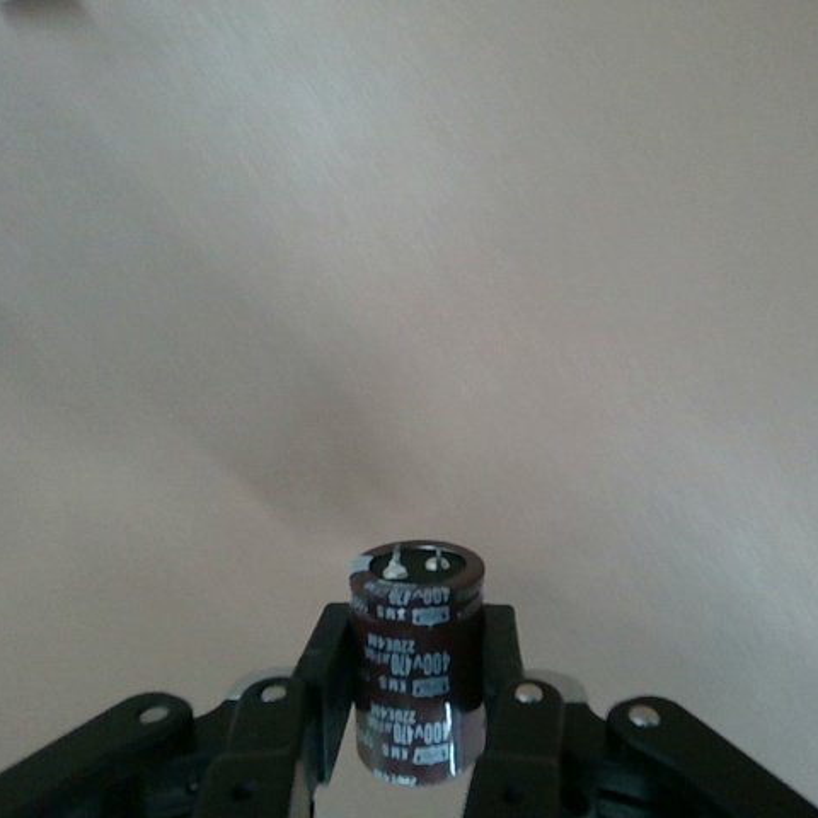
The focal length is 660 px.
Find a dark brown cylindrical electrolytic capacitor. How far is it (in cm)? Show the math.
Pixel: (416, 600)
Endpoints: (416, 541), (419, 784)
Size in the image = sqrt((419 - 416)^2 + (784 - 541)^2) = 243 px
Physical size ≈ 5.1 cm
Depth = focal length * physical size / size in the image = 660 * 5.1 / 243 = 13.9 cm
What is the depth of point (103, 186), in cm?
21.8
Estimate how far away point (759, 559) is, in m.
0.235
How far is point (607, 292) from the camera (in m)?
0.222
